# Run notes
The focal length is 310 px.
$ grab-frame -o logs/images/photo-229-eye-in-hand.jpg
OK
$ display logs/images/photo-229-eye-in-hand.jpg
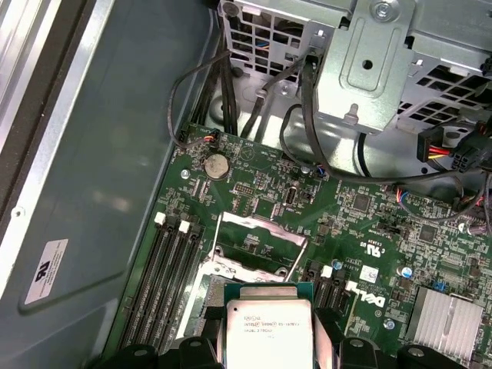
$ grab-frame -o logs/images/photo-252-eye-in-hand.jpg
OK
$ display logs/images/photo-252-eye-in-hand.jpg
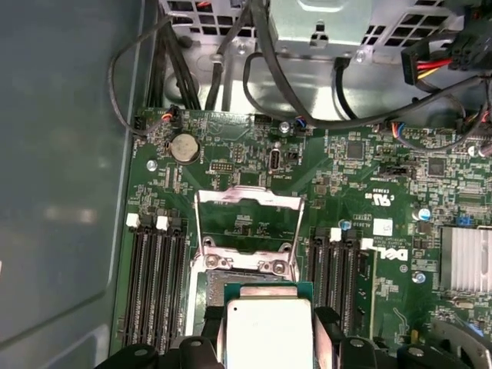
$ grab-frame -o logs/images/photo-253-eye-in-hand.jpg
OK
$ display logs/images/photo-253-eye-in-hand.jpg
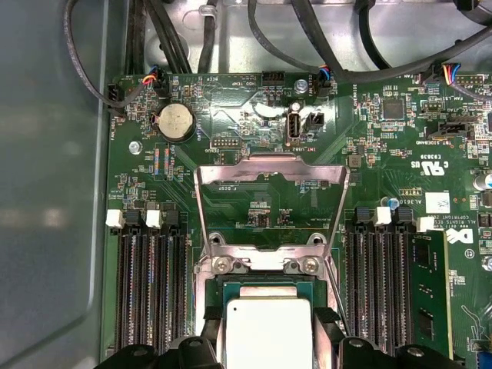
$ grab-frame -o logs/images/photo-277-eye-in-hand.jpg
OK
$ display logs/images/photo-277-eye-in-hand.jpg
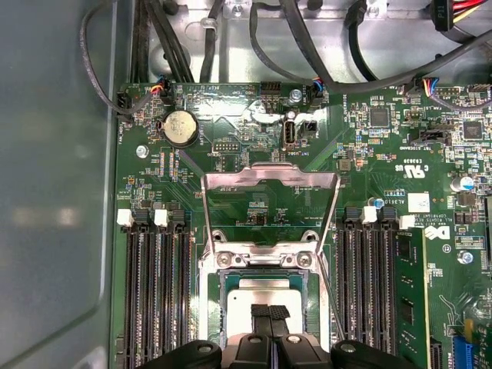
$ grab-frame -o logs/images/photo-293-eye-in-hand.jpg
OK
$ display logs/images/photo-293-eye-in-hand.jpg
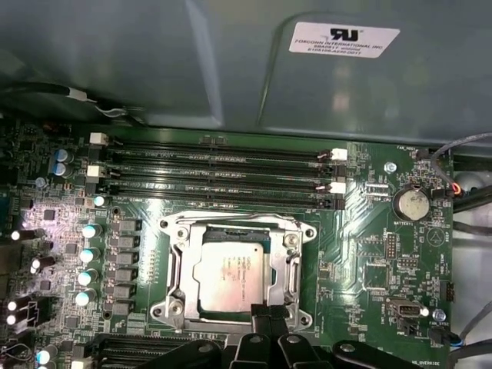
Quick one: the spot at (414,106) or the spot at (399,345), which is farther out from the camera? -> The farther one is the spot at (399,345).
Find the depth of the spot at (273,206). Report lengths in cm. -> I'd estimate 19.7 cm.
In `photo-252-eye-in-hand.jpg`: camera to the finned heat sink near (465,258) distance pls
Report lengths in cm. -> I'd estimate 20.1 cm.
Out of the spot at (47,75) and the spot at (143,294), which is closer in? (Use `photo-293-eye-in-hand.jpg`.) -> It's the spot at (47,75).
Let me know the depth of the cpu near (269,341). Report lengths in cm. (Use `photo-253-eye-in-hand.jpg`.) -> Looks like 13.9 cm.
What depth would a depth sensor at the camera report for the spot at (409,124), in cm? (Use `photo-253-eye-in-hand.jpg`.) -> 17.0 cm from the camera.
